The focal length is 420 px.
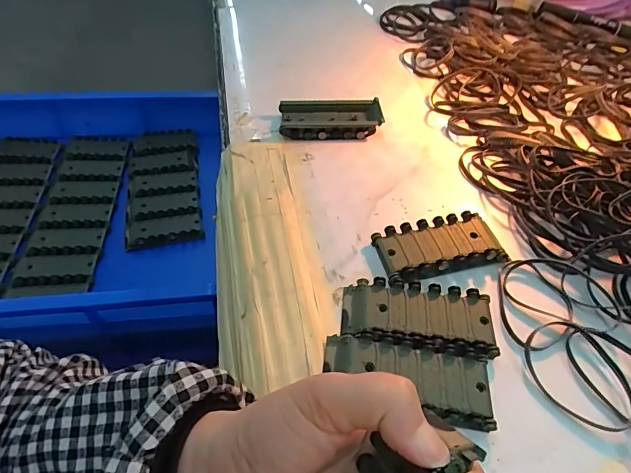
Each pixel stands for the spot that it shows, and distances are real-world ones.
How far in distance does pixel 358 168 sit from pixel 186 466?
0.27 m

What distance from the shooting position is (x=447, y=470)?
153mm

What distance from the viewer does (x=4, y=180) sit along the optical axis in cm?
58.2

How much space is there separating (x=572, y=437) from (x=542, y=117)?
321 mm

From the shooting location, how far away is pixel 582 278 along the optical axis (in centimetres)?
30.9

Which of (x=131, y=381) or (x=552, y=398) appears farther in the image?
(x=552, y=398)

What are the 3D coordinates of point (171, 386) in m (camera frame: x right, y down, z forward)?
(-0.066, 0.069, 0.193)

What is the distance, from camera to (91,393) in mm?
219

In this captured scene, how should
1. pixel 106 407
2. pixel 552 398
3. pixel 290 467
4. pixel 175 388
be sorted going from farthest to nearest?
pixel 552 398
pixel 106 407
pixel 175 388
pixel 290 467

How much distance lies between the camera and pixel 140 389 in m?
0.21

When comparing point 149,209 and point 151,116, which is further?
point 151,116

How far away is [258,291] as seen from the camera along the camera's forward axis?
11.24 inches

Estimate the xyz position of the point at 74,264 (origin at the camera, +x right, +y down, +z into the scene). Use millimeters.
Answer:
(-284, 33, 495)

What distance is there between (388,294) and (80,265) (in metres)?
0.39

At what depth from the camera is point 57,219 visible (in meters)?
0.54

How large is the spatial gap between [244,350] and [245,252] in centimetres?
7.7

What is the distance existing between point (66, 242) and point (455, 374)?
0.48 metres

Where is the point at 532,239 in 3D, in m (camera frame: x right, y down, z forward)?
(0.171, 0.002, 0.330)

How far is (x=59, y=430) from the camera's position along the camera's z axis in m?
0.21

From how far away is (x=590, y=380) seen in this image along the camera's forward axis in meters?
0.26

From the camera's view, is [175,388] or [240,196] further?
[240,196]

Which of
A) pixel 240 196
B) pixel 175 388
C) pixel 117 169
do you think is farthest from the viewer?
pixel 117 169

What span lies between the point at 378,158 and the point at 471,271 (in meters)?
0.14
